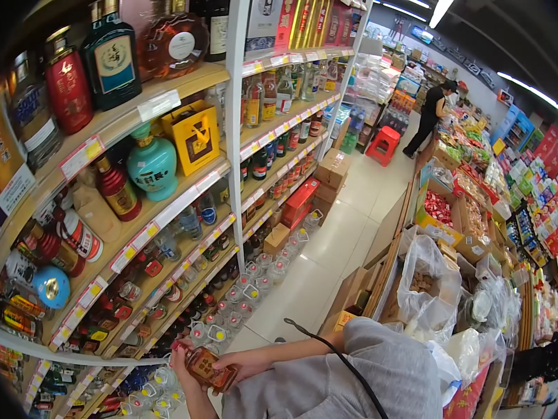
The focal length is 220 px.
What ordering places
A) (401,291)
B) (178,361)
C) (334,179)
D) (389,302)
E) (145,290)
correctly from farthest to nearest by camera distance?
1. (334,179)
2. (389,302)
3. (401,291)
4. (145,290)
5. (178,361)

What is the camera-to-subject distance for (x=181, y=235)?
2.650ft

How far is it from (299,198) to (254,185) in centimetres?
58.2

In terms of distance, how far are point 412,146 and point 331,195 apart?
222.5 centimetres

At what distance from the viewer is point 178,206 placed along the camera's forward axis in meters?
0.56

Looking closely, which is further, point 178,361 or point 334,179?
point 334,179

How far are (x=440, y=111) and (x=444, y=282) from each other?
2537 mm

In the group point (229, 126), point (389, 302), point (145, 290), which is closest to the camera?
point (229, 126)

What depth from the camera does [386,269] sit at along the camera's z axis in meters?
1.06

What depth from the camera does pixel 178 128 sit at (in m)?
0.49

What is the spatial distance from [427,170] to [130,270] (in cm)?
183.2

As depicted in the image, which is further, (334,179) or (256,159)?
(334,179)

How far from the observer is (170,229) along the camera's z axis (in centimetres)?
75.1

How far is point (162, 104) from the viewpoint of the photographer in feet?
1.12

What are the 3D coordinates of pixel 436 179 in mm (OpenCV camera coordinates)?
(1091, -214, 1196)

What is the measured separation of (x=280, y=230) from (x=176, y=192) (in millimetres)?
1072

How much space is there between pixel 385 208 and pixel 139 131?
237.4 centimetres

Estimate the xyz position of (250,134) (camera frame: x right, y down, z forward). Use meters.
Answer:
(-0.105, -0.275, 0.754)

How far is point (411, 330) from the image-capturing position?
2.252 ft

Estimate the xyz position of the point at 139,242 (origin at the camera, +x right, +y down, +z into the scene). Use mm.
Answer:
(-372, 83, 480)

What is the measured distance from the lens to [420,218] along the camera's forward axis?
3.391 ft

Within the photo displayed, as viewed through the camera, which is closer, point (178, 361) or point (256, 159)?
point (178, 361)

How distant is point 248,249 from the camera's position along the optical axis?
4.926 feet
